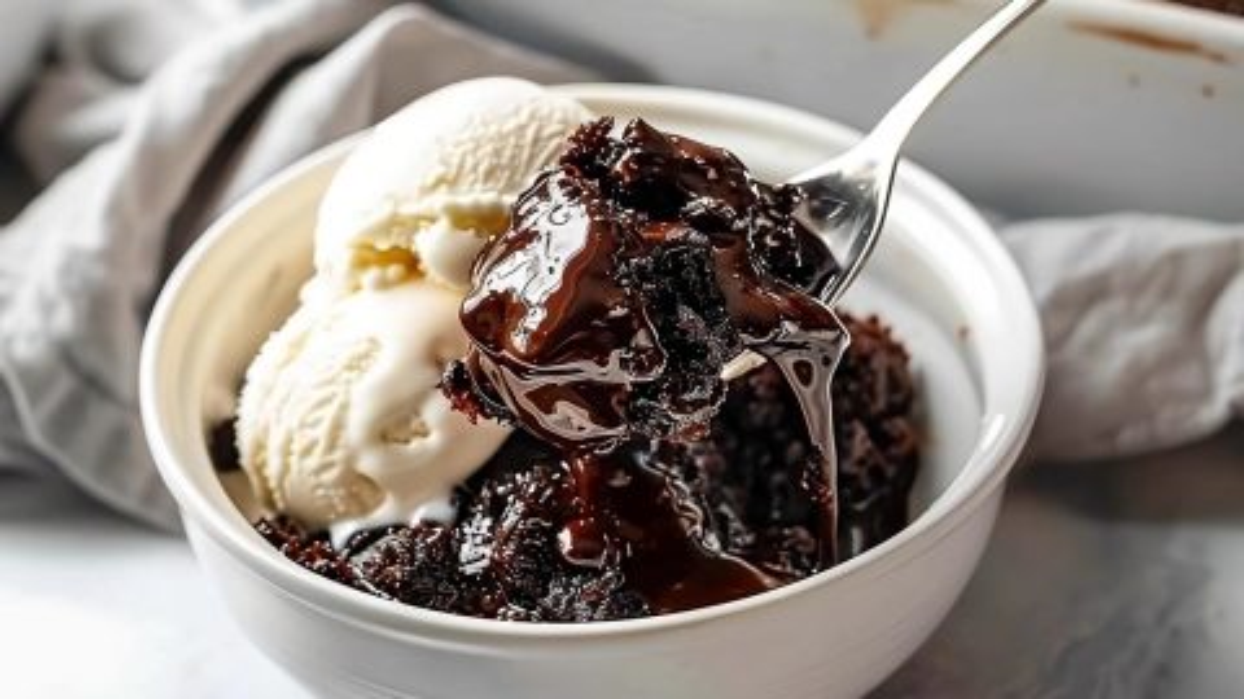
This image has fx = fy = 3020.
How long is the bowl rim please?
I'd put the bowl rim at 13.1 centimetres.

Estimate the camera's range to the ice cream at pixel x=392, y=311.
Roughly 47.3 centimetres from the viewpoint.

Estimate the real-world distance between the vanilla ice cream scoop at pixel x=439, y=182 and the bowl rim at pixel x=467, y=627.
My estimate is 8.2 centimetres.

